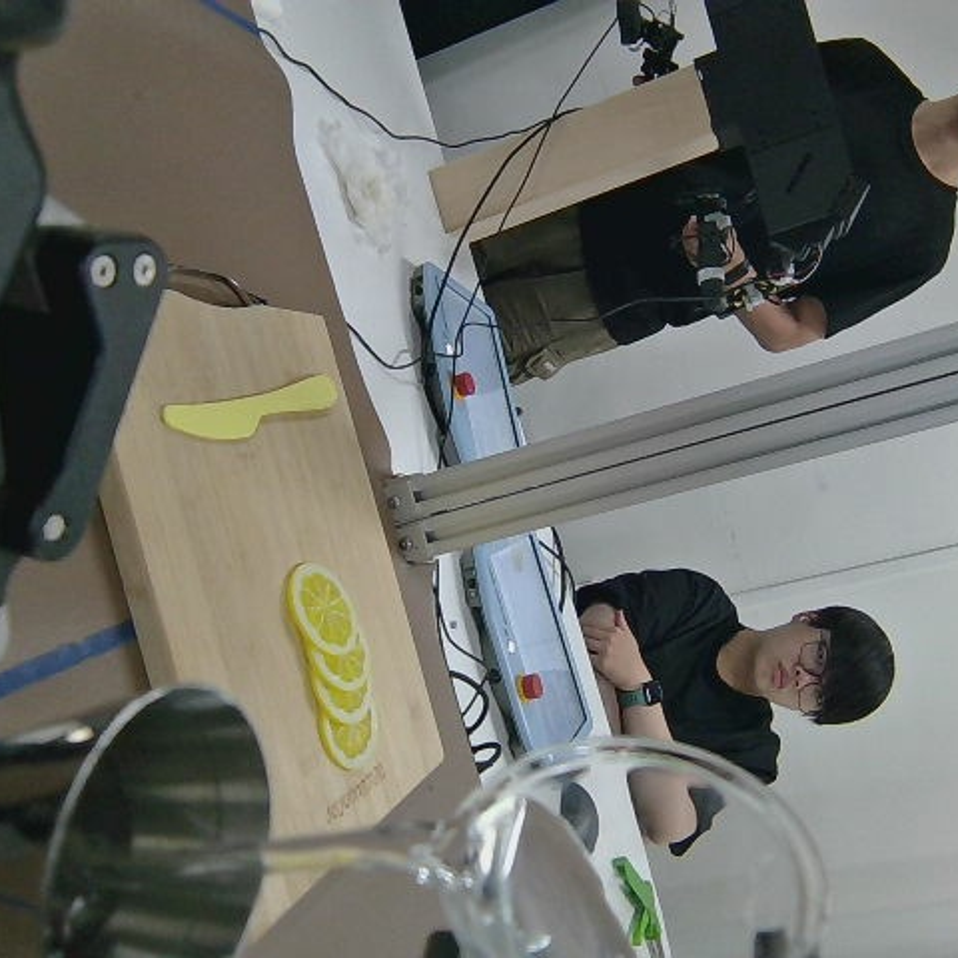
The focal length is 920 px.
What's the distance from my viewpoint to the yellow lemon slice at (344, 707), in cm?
53.8 centimetres.
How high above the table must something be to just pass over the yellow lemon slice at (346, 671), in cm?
2.8 centimetres.
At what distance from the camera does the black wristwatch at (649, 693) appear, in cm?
147.1 centimetres.
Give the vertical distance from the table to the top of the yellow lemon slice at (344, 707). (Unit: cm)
2.5 centimetres.
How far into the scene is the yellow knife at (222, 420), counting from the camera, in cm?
50.9 centimetres.
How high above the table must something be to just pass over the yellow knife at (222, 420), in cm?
2.3 centimetres.
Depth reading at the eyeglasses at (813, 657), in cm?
157.7 centimetres.
